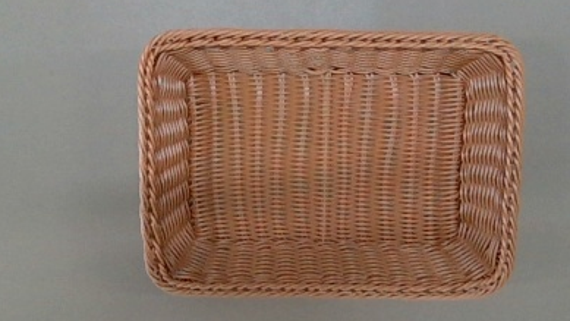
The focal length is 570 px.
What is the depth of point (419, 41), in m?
0.498
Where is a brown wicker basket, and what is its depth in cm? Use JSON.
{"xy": [333, 163], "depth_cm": 57.1}
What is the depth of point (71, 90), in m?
0.569
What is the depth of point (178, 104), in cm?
55.2
